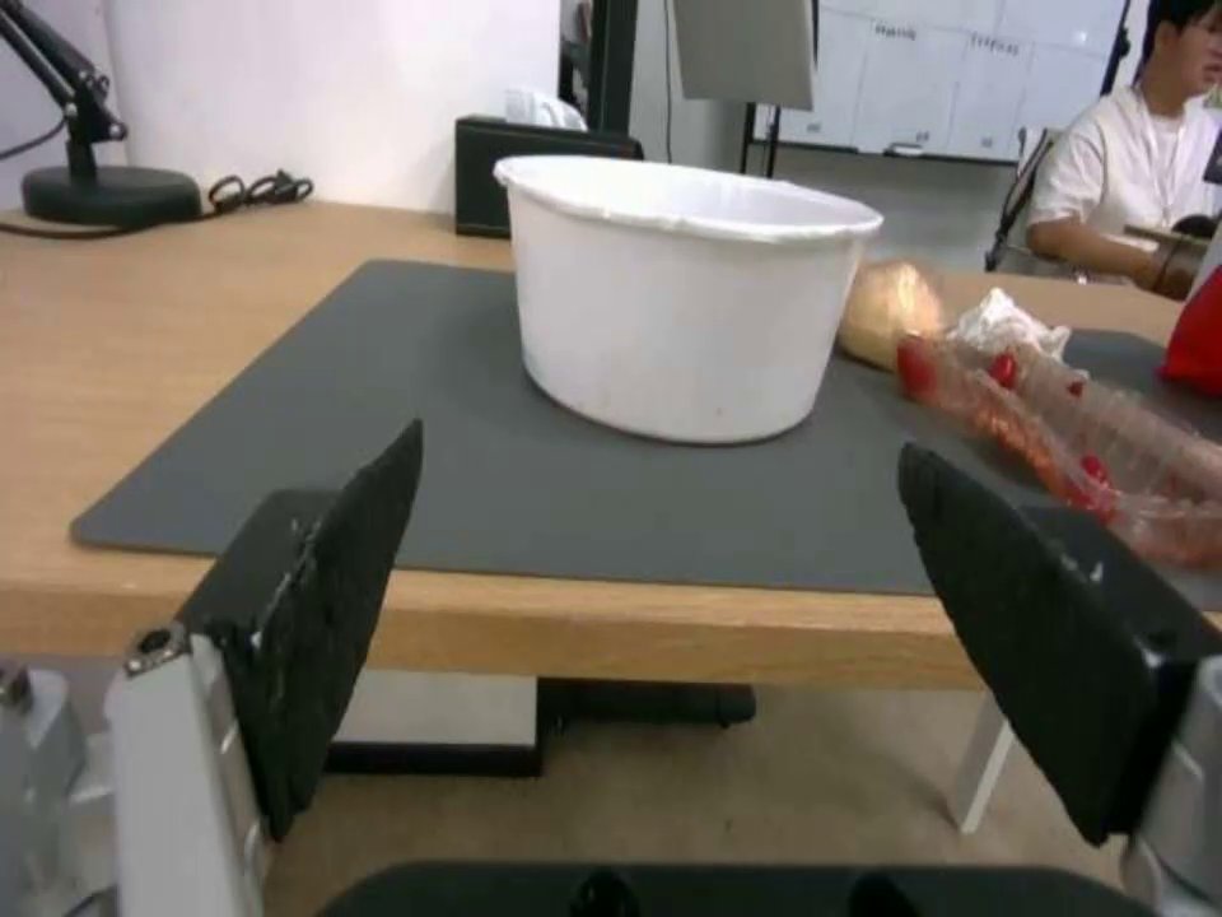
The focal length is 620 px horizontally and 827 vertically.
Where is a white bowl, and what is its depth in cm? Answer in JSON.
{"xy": [682, 294], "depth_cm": 30.2}
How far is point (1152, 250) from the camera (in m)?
1.620
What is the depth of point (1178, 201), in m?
1.808
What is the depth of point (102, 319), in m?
0.408
